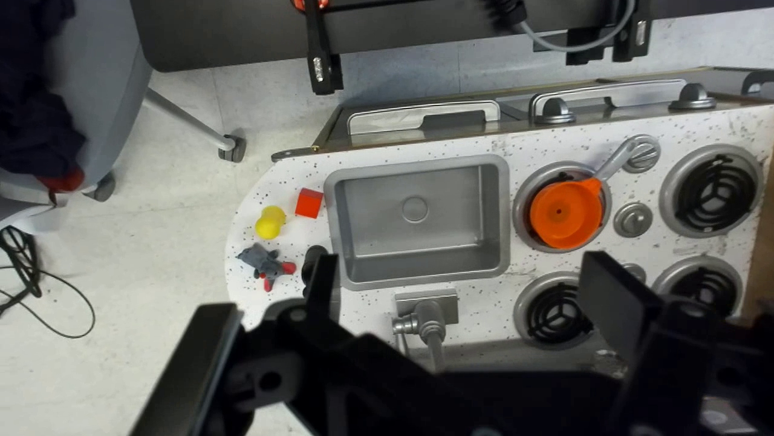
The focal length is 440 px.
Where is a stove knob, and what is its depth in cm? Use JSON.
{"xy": [647, 158], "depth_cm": 58.6}
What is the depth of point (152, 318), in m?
1.353
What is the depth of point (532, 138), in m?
0.595
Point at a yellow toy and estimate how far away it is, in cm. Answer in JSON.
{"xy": [270, 221], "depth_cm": 61.0}
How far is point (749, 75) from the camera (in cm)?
67.4
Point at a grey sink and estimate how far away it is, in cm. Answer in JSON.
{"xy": [417, 168], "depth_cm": 60.5}
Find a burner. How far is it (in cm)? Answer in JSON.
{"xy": [521, 208], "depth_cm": 61.6}
